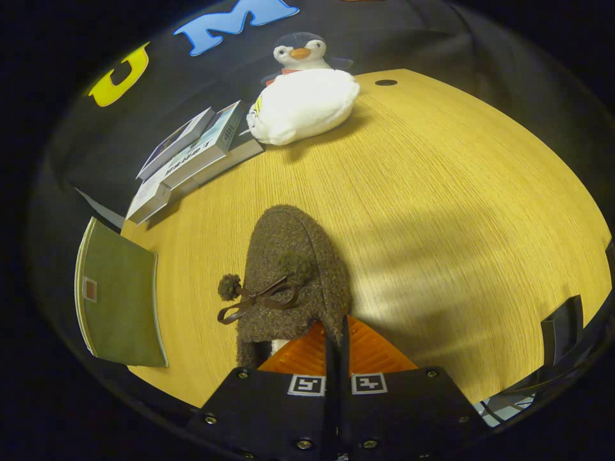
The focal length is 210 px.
The table near [435, 192]: how much farther than the brown woolly shoe near [294, 269]? Answer: 4.5 cm
Point [384, 84]: how much farther than point [380, 357]? Answer: 27.2 cm
The plush penguin near [303, 96] — depth? Answer: 24.3 cm
Estimate depth: point [362, 259]. Answer: 19.3 cm
